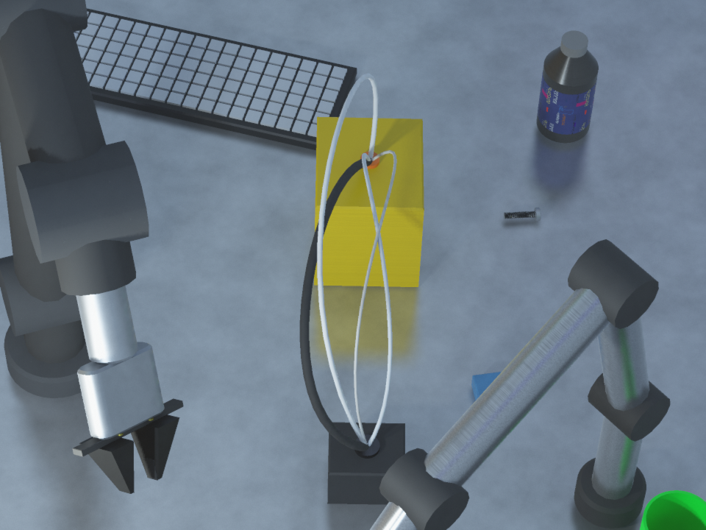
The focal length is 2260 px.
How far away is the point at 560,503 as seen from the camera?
231.9cm

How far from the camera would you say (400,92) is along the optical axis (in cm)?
266.8

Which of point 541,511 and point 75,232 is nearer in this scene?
point 75,232

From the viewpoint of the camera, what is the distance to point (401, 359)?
7.962ft

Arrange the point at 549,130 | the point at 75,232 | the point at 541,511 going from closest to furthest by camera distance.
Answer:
the point at 75,232 < the point at 541,511 < the point at 549,130

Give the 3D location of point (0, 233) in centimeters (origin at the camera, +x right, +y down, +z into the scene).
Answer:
(-39.4, -3.5, 252.2)

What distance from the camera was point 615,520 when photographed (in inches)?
89.98

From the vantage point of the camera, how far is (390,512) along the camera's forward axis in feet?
6.504

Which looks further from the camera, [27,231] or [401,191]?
[401,191]

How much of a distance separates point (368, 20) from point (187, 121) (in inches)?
10.72

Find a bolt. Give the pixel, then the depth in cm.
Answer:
[523,214], 254.3 cm

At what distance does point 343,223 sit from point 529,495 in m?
0.349

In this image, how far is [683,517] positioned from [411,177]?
46.5 centimetres

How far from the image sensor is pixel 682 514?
224.0 cm

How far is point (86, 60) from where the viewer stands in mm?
2665

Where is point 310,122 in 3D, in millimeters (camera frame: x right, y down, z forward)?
(-49, -165, 2617)

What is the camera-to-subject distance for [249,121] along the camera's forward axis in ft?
8.578

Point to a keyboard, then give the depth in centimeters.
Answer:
(210,79), 265.5 centimeters

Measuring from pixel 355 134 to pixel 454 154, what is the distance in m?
0.202
